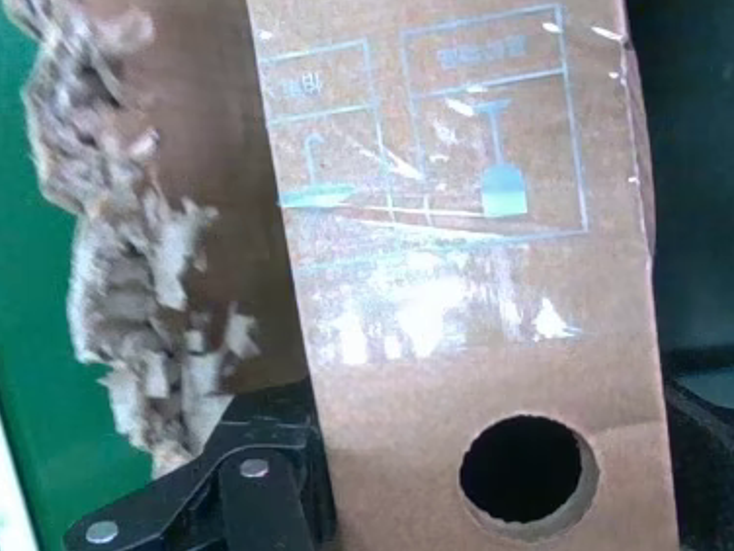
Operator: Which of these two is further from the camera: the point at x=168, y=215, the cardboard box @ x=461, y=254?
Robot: The point at x=168, y=215
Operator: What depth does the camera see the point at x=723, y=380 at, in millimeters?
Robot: 283 millimeters
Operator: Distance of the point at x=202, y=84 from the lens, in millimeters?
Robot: 167 millimeters
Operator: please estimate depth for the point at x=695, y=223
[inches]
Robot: 11.1 inches
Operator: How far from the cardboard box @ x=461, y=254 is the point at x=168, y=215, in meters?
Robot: 0.056 meters
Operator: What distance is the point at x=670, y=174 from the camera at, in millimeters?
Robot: 282 millimeters
